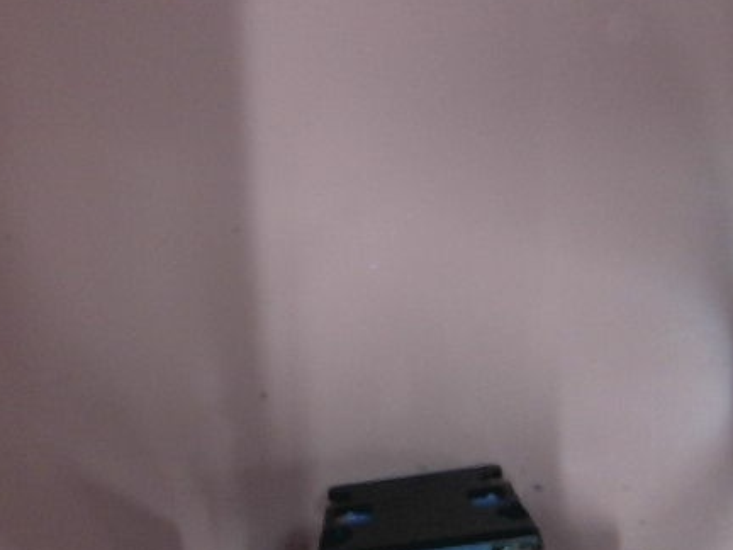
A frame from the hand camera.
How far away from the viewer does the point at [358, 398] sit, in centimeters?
14.5 cm
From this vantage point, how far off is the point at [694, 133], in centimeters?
14.1 cm
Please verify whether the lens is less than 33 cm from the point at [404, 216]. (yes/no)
yes
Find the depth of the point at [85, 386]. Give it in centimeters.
13.9 cm
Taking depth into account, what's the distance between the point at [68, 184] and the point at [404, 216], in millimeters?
58 mm
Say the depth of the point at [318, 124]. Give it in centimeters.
13.7 cm
